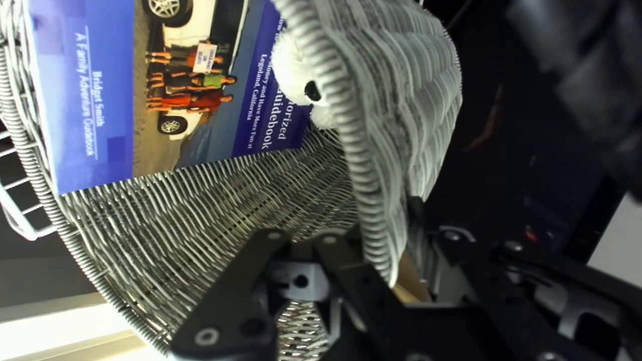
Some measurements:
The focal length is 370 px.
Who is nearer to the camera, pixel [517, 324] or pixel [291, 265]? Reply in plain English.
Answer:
It looks like pixel [517, 324] is nearer.
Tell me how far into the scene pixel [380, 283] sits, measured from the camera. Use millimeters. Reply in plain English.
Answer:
Maybe 95mm.
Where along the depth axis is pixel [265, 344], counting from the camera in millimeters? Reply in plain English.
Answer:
Estimated at 84mm.
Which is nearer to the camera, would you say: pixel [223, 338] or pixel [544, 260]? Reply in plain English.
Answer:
The closer one is pixel [223, 338].
